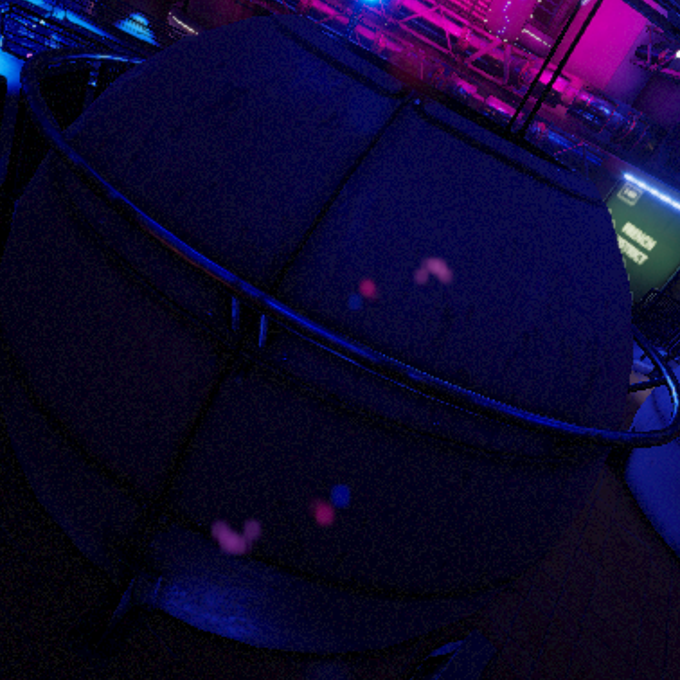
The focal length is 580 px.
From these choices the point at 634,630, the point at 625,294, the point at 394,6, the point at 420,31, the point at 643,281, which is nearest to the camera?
the point at 625,294

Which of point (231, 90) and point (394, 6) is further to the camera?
point (394, 6)

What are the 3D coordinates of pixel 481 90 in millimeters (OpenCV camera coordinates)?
(7879, -13687, 33105)

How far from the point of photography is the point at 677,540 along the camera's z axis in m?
11.0

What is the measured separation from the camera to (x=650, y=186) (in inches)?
1175

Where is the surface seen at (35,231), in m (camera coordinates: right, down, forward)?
(-2.67, -0.93, 5.18)

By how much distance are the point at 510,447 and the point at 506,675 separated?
158 inches

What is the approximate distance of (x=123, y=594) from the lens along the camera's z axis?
16.2 feet

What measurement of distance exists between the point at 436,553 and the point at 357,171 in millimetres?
3119

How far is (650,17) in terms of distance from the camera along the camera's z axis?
562 inches

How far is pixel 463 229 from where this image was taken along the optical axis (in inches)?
175

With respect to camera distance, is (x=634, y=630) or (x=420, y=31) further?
(x=420, y=31)

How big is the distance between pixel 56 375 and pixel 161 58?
3.10 metres

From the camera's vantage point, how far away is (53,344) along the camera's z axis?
4.74 meters

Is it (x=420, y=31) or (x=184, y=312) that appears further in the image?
(x=420, y=31)

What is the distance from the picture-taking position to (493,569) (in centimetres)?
521

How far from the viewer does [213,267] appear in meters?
3.72

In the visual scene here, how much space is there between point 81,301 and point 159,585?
8.54ft

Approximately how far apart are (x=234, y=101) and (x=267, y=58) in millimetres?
611

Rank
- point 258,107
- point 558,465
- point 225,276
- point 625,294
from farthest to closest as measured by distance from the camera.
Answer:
point 625,294 > point 558,465 > point 258,107 > point 225,276

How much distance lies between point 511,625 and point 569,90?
34.0m

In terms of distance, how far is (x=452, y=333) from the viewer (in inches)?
169

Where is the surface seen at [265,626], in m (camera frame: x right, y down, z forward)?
(-0.69, 2.67, 5.15)
